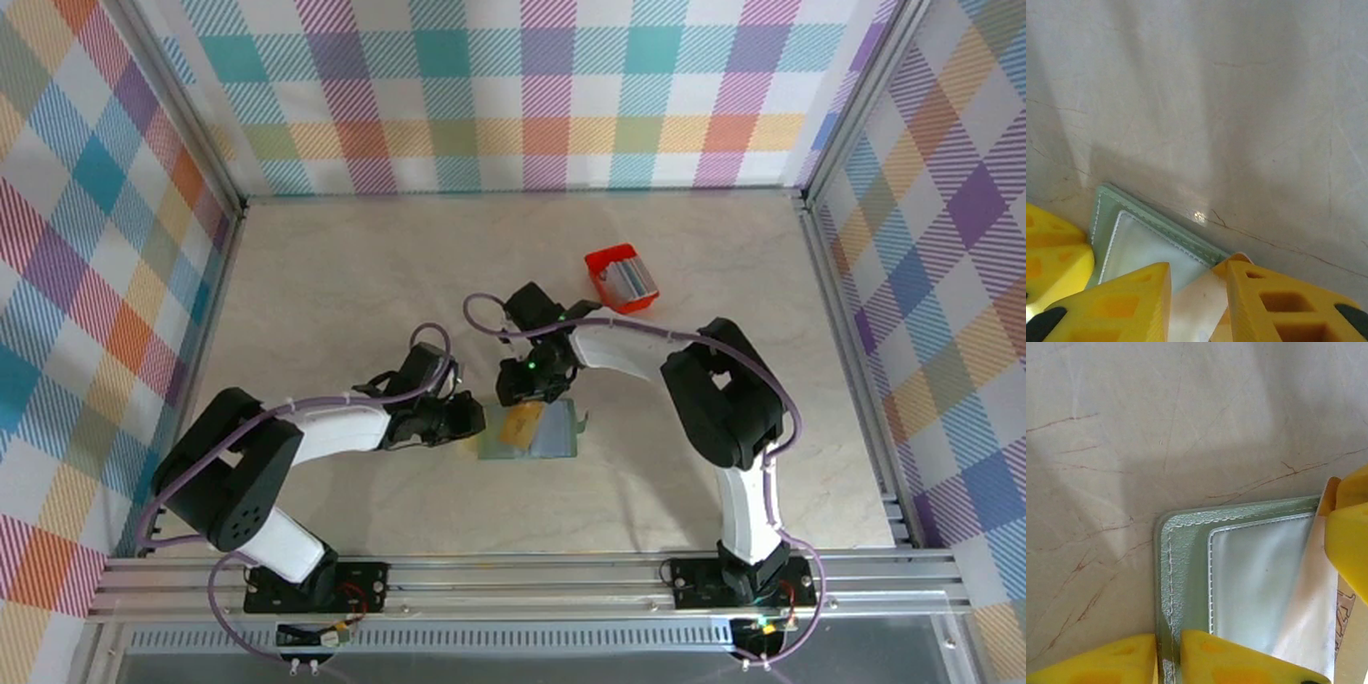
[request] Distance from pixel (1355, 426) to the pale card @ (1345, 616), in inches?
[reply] 2.8
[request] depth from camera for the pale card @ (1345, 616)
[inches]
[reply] 5.0
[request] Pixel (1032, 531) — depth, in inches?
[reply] 2.7
